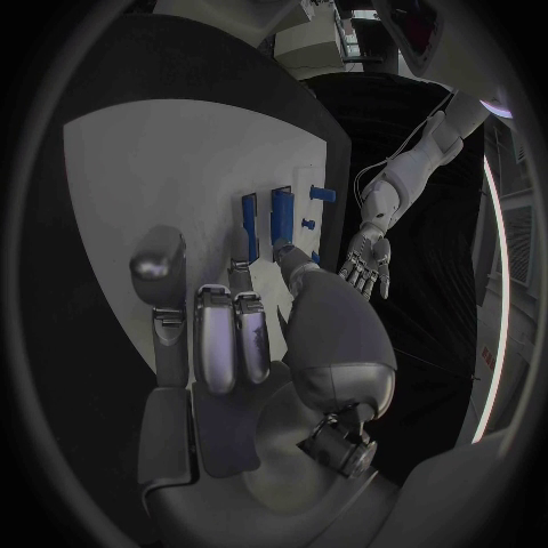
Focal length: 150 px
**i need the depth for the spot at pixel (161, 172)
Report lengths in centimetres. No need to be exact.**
Roughly 8 centimetres.

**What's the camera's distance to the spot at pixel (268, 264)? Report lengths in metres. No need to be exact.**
Approximately 0.21 metres.

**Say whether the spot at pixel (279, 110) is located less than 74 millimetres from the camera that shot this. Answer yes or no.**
No.

